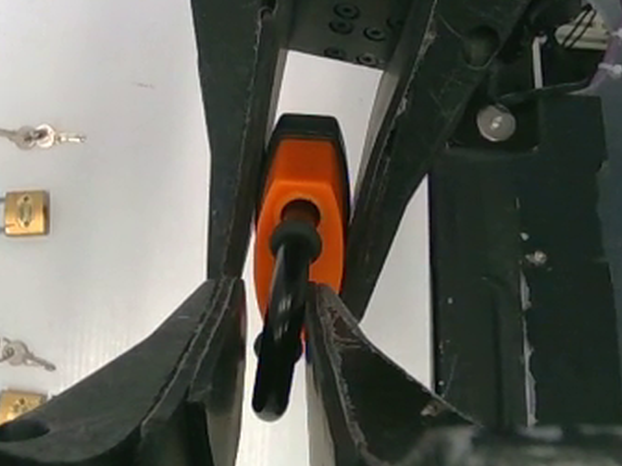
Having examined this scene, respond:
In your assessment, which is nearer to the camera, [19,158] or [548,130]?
[19,158]

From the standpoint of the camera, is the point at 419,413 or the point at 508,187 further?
the point at 508,187

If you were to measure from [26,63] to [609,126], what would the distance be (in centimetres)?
44.7

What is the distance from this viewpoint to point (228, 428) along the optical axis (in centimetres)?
13.1

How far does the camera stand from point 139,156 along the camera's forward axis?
515 millimetres

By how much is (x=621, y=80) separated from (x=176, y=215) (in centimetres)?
36.8

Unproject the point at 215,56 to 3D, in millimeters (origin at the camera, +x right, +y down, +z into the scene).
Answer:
(-22, -41, 167)

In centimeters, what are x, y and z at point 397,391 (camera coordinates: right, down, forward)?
(1.0, 1.9, 8.8)

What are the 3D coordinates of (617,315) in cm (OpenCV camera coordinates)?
(22.4, 6.0, 53.4)

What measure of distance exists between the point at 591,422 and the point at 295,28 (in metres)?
0.411

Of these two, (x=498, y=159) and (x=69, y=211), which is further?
(x=498, y=159)

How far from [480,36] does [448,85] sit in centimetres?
1.3

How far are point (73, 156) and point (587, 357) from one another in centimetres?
39.3

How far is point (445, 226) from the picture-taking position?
0.533 m

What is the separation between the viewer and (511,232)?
0.537m

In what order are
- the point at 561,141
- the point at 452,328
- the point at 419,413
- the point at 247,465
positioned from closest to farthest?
the point at 419,413 < the point at 247,465 < the point at 452,328 < the point at 561,141

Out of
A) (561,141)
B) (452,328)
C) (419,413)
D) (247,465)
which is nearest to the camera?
(419,413)

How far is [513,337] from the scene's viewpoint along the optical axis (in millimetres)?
520

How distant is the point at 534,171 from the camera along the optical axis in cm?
55.1

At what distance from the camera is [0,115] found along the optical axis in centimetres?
50.7

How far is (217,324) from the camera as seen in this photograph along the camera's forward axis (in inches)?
4.55

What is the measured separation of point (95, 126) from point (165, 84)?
0.060 metres

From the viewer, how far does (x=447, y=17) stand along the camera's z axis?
0.513 ft
